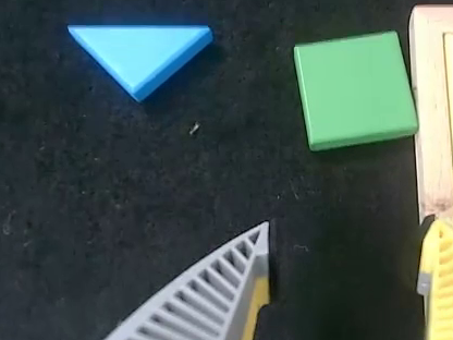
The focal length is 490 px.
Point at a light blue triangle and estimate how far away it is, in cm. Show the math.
Pixel: (139, 52)
Opposite edges: (140, 25), (140, 100)
Span in pixels = 100 - 25 = 75 px
Physical span ≈ 2.6 cm
Distance = focal length · physical span / span in pixels = 490 · 2.6 / 75 = 17.0 cm
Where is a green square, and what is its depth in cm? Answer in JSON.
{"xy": [354, 89], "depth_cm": 15.9}
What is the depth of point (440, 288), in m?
0.103
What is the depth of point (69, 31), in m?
0.173
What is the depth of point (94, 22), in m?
0.174
